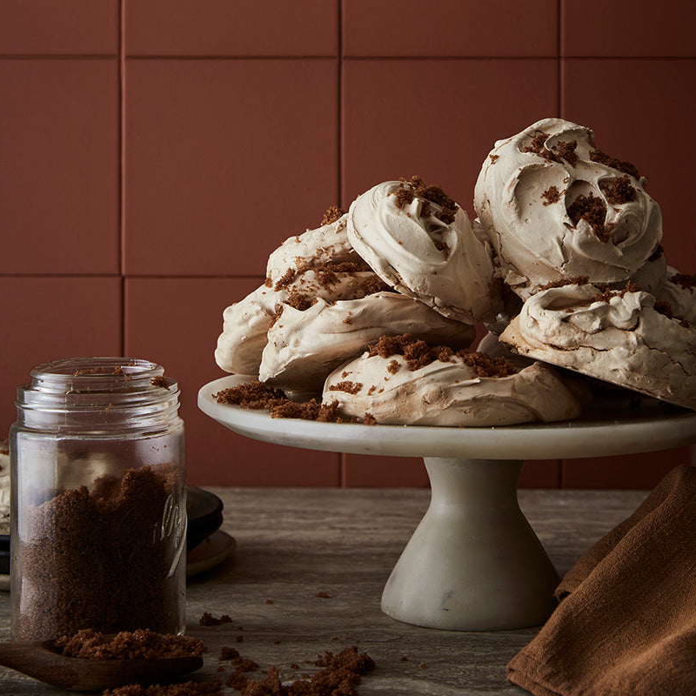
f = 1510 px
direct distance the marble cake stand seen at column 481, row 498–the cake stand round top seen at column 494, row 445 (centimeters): 9.9
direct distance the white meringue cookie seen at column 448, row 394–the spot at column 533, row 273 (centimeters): 9.7
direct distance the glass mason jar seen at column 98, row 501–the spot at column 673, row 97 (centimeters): 67.6
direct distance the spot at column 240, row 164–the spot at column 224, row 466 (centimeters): 25.9
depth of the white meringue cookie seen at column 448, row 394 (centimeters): 74.0
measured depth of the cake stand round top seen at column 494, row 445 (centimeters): 71.7
